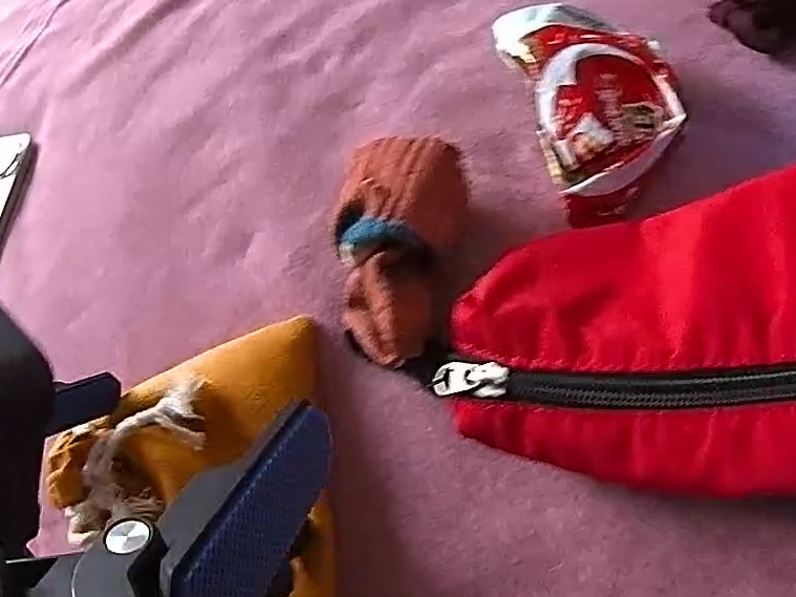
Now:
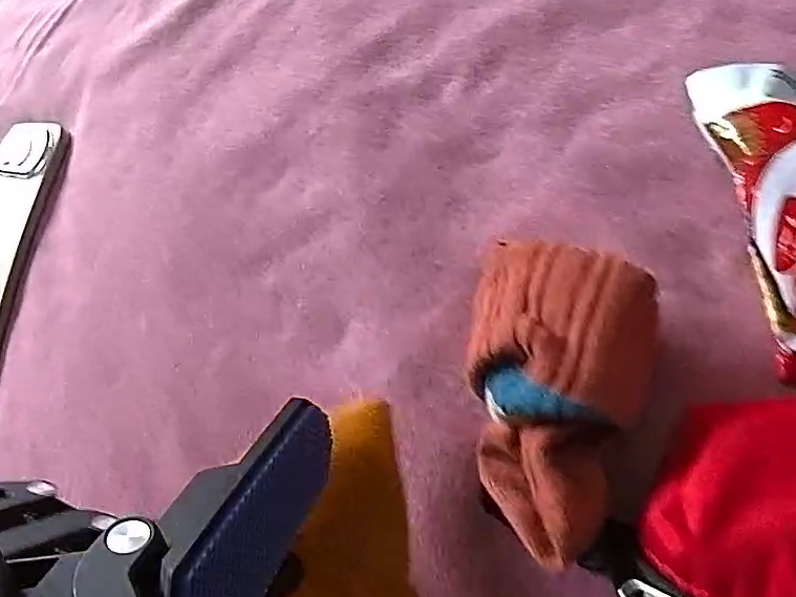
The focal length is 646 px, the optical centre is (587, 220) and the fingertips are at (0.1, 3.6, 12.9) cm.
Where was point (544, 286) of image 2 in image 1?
[380, 161]
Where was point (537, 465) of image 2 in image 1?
[372, 282]
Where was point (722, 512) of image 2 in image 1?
[501, 291]
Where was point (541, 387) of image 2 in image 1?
[371, 219]
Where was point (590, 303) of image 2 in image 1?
[410, 165]
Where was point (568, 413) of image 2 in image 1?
[390, 234]
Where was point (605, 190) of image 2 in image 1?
[440, 113]
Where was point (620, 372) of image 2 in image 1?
[432, 208]
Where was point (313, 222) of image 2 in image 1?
[230, 168]
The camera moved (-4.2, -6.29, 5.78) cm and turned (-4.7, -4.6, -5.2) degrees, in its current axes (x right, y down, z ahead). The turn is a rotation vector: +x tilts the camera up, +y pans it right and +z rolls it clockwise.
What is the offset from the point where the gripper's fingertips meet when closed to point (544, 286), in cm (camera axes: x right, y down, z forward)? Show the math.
Match in image 1: (380, 161)
Lens distortion: small
Corrected for the turn = (380, 161) rotated by (4.7, 4.6, 5.2) degrees = (442, 93)
Disparity in y = 93 − 286 = -193 px
Pixels from centre = 93 − 220 = -127 px
Depth = (focal length × move down − pixels from centre × move ahead) ÷ disparity = (646 × (-6.29) − (-127) × 5.78) ÷ (-193) = (-4063.34 − (-734.06)) ÷ (-193) = -3329.28 ÷ (-193) = 17.3 cm
Right of the camera = (x − centre x) × depth ÷ focal length = (544 − 587) × 17.3 ÷ 646 = -1.2 cm
Down from the camera = (y − centre y) × depth ÷ focal length = (286 − 220) × 17.3 ÷ 646 = 1.8 cm
Offset = (right, down, depth) − fingertips = (-1.2, 1.8, 17.3) − (0.1, 3.6, 12.9) = (-1.3, -1.8, 4.4) cm
Between the fingers? no
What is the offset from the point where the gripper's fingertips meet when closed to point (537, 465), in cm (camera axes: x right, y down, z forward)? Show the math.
Match in image 1: (372, 282)
Lens distortion: small
Corrected for the turn = (372, 282) rotated by (4.7, 4.6, 5.2) degrees = (427, 211)
Disparity in y = 211 − 465 = -254 px
Pixels from centre = 211 − 220 = -9 px
Depth = (focal length × move down − pixels from centre × move ahead) ÷ disparity = (646 × (-6.29) − (-9) × 5.78) ÷ (-254) = (-4063.34 − (-52.02)) ÷ (-254) = -4011.32 ÷ (-254) = 15.8 cm
Right of the camera ≈ -1.3 cm
Down from the camera ≈ 6.3 cm
Offset = (right, down, depth) − fingertips = (-1.3, 6.3, 15.8) − (0.1, 3.6, 12.9) = (-1.4, 2.7, 2.9) cm
Between the fingers? no
